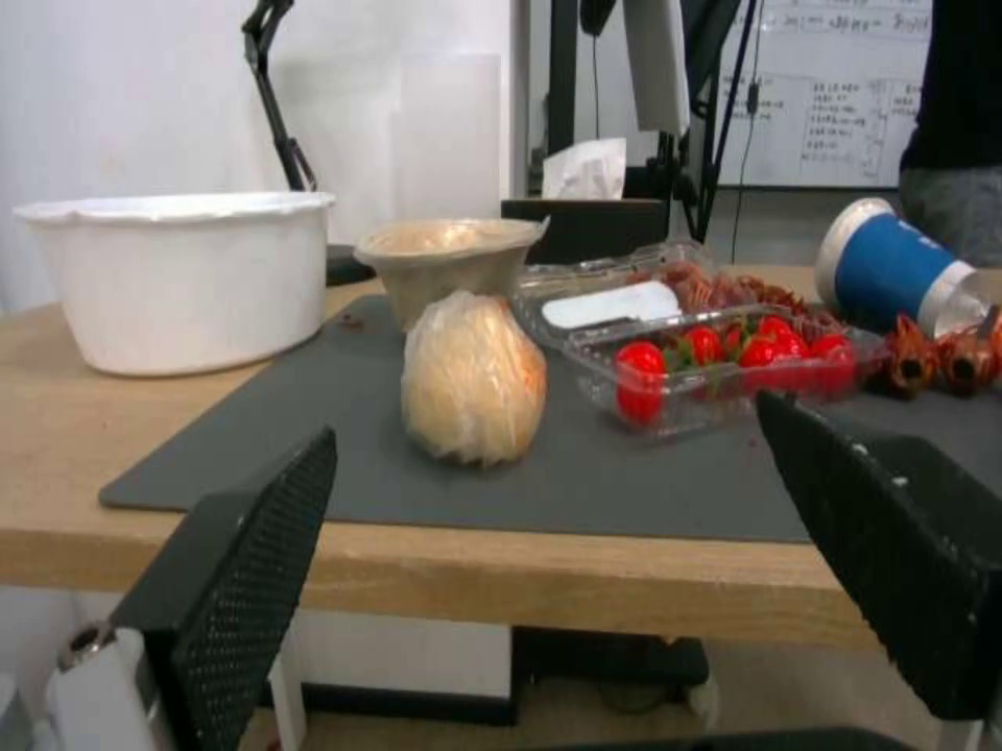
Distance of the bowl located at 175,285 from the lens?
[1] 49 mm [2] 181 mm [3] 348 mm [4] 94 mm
[3] 348 mm
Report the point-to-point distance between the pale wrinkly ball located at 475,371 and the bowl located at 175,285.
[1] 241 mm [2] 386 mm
[1] 241 mm
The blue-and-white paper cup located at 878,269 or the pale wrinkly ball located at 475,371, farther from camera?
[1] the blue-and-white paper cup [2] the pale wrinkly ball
[1] the blue-and-white paper cup
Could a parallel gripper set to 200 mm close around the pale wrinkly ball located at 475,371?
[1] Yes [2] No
[1] Yes
